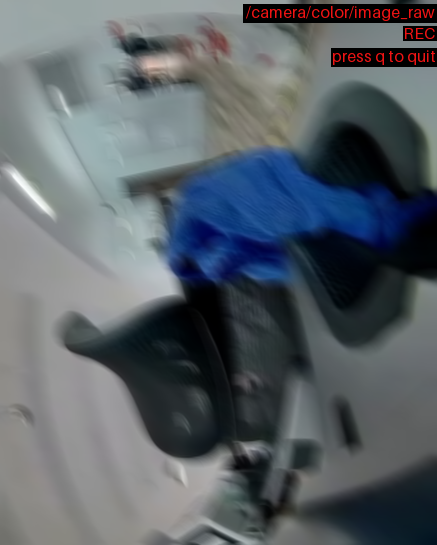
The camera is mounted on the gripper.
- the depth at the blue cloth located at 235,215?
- I'd say 88 mm.
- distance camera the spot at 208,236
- It's about 99 mm away.
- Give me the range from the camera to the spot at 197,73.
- It's 1912 mm away.
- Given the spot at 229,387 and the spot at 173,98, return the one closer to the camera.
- It looks like the spot at 229,387 is nearer.
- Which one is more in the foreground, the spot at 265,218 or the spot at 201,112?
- Looks like the spot at 265,218.
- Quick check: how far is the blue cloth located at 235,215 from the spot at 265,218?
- About 14 mm.
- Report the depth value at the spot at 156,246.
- 2717 mm or so.
